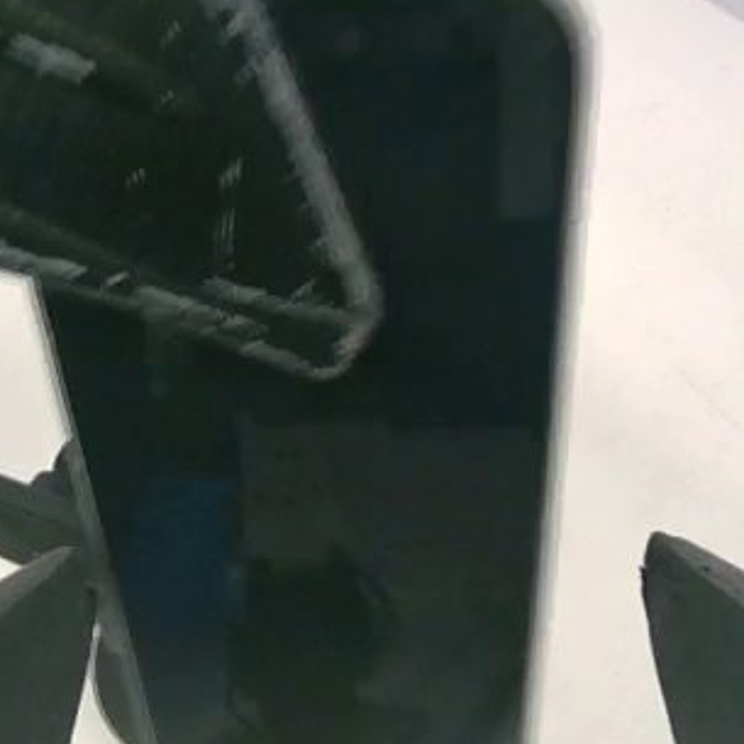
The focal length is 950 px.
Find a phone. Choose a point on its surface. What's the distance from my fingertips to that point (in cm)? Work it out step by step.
Where the fingertips would meet: pixel (367, 567), depth: about 14.9 cm
Phone: pixel (320, 545), depth: about 15.0 cm
Forward = object depth - fingertip depth = 15.0 - 14.9 = 0.1 cm
Right of the fingertips: about -0.7 cm
Down from the fingertips: about -0.3 cm
Distance = sqrt(forward^2 + right^2 + down^2) = sqrt(0.1^2 + (-0.7)^2 + (-0.3)^2) = 0.8 cm
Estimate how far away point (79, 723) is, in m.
0.425
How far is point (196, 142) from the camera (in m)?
0.109
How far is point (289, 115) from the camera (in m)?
0.110
